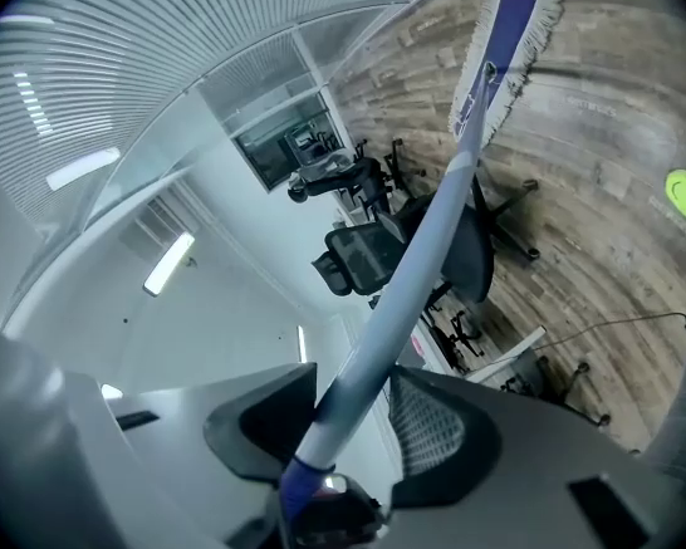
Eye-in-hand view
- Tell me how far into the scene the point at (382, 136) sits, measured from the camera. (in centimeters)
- I'd say 194.2 cm.
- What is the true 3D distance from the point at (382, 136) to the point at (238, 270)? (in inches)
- roughly 161.2 in
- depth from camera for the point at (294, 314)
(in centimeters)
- I'd estimate 556.0 cm.
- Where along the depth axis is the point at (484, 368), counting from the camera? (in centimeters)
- Estimated at 95.8 cm.
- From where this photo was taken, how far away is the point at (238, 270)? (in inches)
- I'd say 168.2 in.
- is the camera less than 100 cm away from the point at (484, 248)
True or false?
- True
